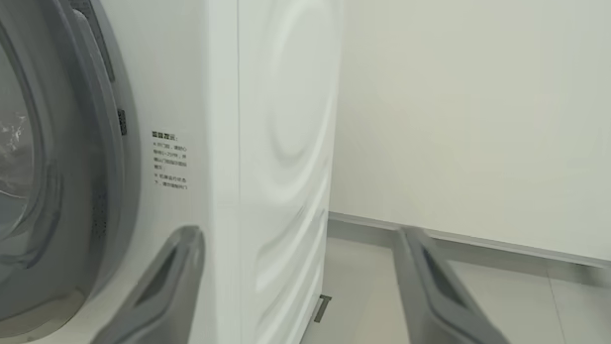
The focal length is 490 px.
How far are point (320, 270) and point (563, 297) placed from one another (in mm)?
537

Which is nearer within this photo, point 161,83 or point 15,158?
point 161,83

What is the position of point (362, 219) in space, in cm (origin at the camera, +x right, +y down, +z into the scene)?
(12.8, 10.7, 109.1)

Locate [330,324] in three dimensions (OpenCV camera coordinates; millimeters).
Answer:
(47, 287, 887)

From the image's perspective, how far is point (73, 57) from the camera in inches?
13.12

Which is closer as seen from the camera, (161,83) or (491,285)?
(161,83)

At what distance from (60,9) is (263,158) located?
225mm

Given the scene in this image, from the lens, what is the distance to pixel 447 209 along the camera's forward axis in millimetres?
1041

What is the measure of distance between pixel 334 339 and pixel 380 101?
1.560 ft

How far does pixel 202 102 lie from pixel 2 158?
24.6cm

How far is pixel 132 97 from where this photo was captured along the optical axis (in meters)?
0.369

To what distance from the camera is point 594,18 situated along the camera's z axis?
880 millimetres

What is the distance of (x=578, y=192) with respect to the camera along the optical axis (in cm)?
97.7

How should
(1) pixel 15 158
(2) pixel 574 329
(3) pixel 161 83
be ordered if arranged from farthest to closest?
(2) pixel 574 329 > (1) pixel 15 158 > (3) pixel 161 83

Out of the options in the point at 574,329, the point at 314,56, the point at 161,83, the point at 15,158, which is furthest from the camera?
the point at 574,329

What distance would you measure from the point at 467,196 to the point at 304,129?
0.532 metres

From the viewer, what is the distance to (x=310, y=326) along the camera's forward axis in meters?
0.879

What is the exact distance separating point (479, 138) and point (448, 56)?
6.75 inches

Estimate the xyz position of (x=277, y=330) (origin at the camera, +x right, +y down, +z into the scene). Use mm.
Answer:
(-38, 215, 634)

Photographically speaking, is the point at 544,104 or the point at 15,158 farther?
the point at 544,104

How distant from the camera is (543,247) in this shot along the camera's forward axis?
40.33 inches

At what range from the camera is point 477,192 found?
3.336 feet

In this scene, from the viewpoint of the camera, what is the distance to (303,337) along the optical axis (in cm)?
85.1
